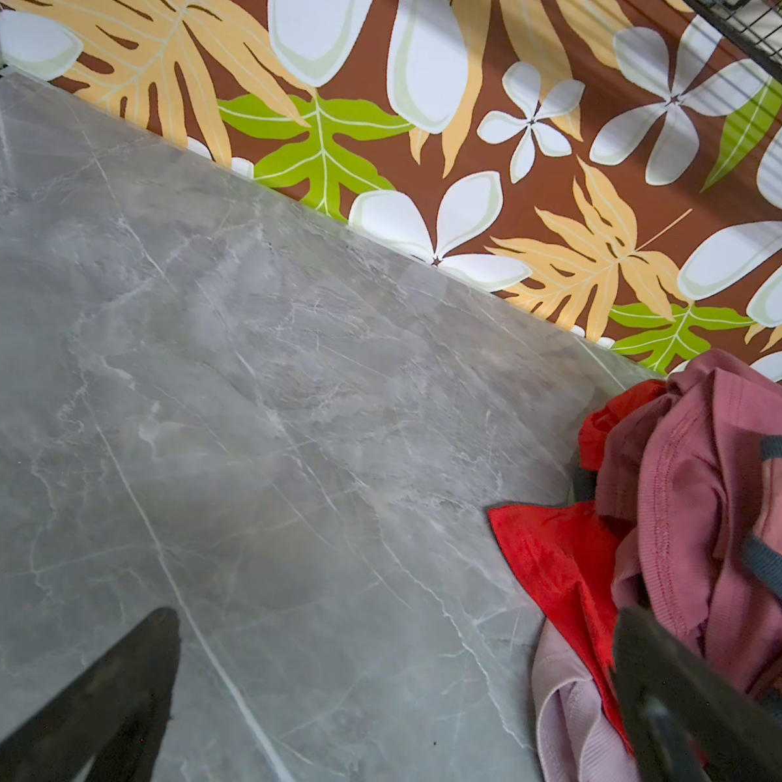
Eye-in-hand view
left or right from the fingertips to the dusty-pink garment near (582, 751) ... right
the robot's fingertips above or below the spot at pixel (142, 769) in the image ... above
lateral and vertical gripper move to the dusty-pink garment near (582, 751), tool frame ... 4 inches right, 8 inches down
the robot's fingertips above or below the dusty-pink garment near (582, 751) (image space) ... above
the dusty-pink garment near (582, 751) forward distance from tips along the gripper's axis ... 3 inches
